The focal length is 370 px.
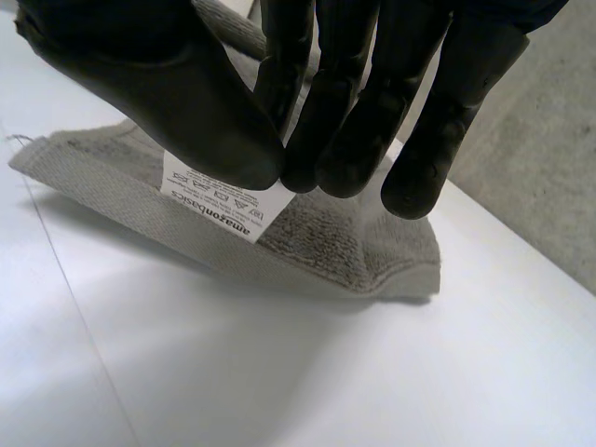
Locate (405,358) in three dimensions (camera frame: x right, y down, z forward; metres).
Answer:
(0.075, 0.093, 0.246)

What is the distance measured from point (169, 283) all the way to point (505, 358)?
0.260 m

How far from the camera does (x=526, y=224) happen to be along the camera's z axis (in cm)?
50.9

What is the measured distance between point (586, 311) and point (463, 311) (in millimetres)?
217

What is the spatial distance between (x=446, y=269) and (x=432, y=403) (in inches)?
6.32

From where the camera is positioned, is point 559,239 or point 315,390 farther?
point 559,239

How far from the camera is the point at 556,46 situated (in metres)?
0.466

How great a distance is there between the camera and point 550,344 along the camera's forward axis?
330 millimetres

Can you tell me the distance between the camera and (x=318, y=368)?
0.214 meters

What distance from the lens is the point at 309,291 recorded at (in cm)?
25.9

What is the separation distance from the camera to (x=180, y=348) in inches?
7.57

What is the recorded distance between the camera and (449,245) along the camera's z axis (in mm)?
401

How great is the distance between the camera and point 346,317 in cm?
25.2

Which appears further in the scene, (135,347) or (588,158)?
(588,158)

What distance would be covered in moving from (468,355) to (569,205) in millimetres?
327

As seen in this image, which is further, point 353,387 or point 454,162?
point 454,162

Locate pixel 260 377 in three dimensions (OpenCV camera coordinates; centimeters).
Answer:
(-1.9, 8.4, 19.7)
